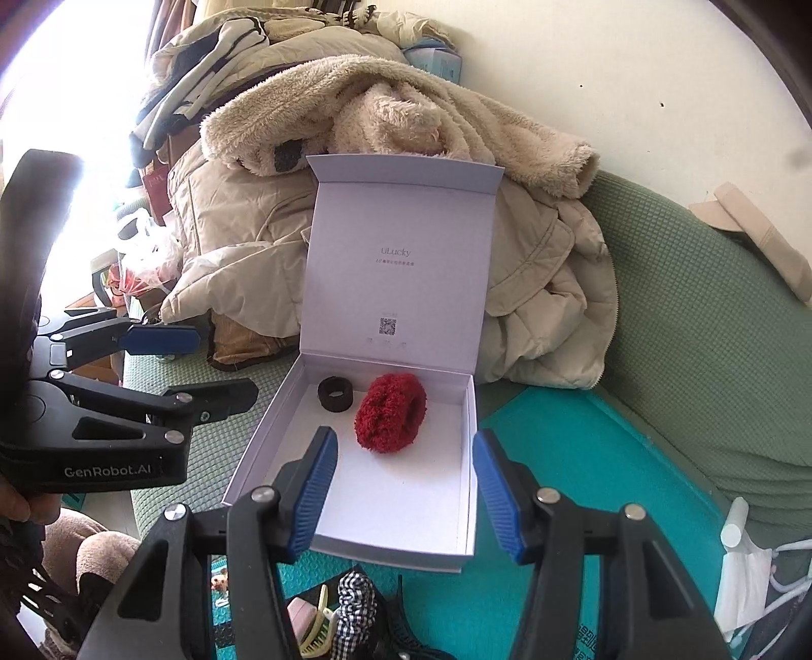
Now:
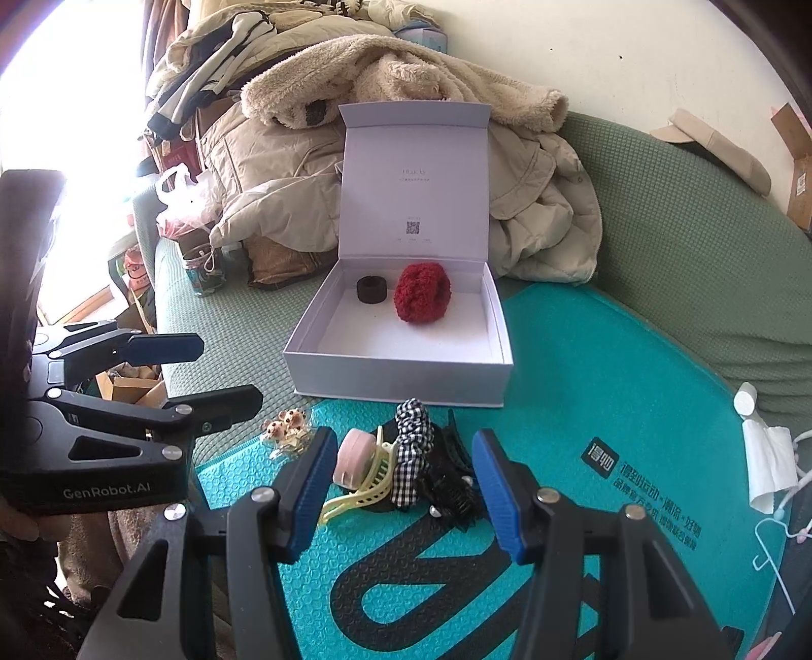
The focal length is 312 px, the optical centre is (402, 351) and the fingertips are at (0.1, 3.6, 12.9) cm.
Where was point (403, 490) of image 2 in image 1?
[341, 657]
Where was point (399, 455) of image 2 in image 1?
[338, 628]
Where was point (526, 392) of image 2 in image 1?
[490, 551]
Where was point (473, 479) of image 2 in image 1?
[409, 655]
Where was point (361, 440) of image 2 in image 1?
[303, 611]
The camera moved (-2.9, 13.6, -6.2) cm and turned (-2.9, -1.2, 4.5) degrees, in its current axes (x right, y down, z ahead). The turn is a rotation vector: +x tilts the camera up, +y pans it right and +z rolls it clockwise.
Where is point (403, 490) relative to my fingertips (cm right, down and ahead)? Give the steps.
Match in image 1: (341, 657)
Lens distortion: too large to triangulate
Depth by eye ≈ 23.4 cm
Right of the camera ≈ 0.1 cm
Down from the camera ≈ 11.2 cm
From the fingertips = (right, down, depth) - fingertips = (0.1, 11.2, 23.4) - (0.1, 3.6, 12.9) = (0.0, 7.6, 10.5) cm
Between the fingers? no
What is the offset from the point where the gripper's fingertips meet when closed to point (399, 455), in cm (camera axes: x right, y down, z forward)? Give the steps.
Match in image 1: (338, 628)
Lens distortion: too large to triangulate
Depth by eye ≈ 25.0 cm
Right of the camera ≈ -0.3 cm
Down from the camera ≈ 8.6 cm
From the fingertips = (right, down, depth) - fingertips = (-0.3, 8.6, 25.0) - (0.1, 3.6, 12.9) = (-0.4, 5.0, 12.1) cm
Between the fingers? no
